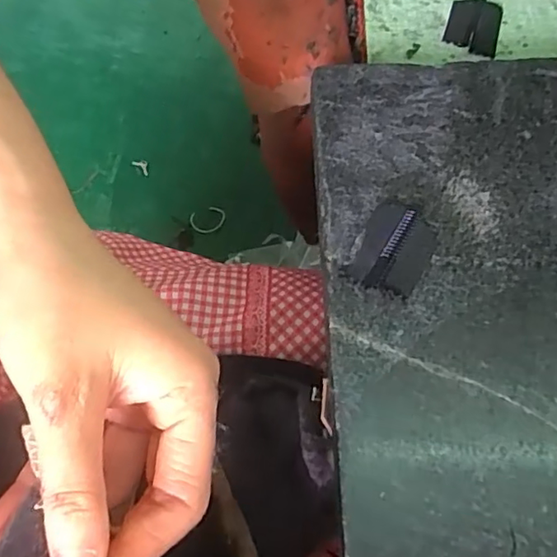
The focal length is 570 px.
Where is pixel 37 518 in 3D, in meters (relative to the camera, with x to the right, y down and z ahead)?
(-0.075, 0.074, 0.181)

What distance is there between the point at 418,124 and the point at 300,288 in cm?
12.2

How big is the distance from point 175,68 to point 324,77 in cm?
107.0

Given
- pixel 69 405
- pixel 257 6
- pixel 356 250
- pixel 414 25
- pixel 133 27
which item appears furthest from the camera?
pixel 133 27

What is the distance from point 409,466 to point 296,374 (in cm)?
11.5

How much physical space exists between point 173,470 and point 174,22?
50.12 inches

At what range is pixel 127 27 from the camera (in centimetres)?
128.0

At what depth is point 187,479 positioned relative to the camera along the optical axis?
191mm

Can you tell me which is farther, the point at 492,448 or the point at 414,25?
the point at 414,25

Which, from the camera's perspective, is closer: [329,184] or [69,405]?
[69,405]

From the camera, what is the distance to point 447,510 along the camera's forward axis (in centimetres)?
19.3

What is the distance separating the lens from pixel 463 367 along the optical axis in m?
0.211

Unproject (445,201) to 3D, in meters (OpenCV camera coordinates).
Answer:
(0.070, -0.032, 0.237)

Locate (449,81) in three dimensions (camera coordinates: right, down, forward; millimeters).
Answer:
(80, -92, 262)

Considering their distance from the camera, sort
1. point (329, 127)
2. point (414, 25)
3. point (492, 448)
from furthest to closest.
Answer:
point (414, 25)
point (329, 127)
point (492, 448)

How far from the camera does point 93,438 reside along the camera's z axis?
0.580 ft

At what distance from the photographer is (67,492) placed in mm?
171

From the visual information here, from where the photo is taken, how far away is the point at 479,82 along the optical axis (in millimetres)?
260

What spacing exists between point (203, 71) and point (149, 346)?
1139 millimetres

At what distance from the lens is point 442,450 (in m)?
0.200

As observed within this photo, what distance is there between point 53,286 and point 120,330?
0.084 ft

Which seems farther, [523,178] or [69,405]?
[523,178]

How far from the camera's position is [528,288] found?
0.222 m
